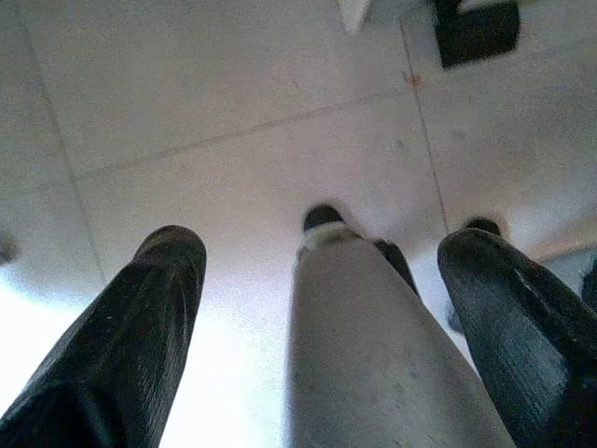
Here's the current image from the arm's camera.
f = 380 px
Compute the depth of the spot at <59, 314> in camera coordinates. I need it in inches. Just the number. 26.5
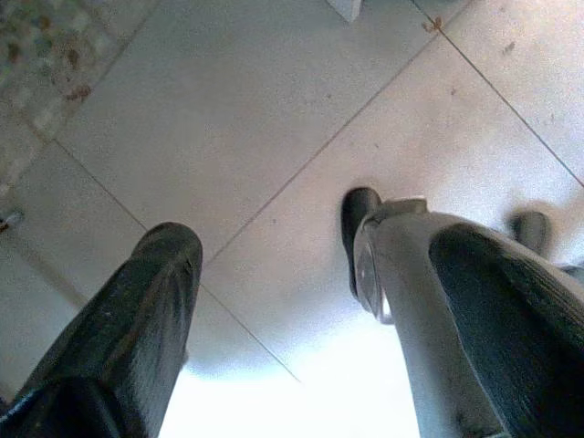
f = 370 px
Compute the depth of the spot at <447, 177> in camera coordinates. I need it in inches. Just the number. 23.1
